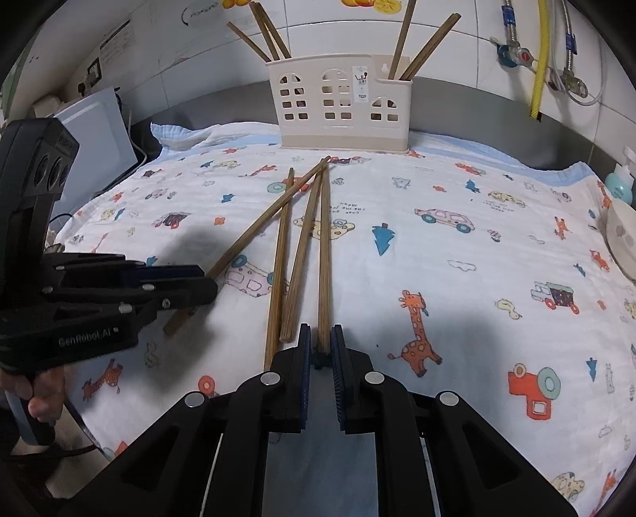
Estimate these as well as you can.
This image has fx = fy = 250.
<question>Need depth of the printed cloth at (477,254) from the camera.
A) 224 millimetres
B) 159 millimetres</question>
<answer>B</answer>
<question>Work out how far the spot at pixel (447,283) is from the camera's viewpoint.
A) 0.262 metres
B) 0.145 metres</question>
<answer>B</answer>
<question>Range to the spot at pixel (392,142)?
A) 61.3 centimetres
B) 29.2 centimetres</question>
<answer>B</answer>
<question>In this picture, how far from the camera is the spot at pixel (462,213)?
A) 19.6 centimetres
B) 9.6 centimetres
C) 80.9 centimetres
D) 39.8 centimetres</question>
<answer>A</answer>
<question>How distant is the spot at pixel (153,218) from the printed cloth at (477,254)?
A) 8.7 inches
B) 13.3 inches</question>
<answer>B</answer>
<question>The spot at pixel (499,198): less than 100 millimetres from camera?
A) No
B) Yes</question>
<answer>A</answer>
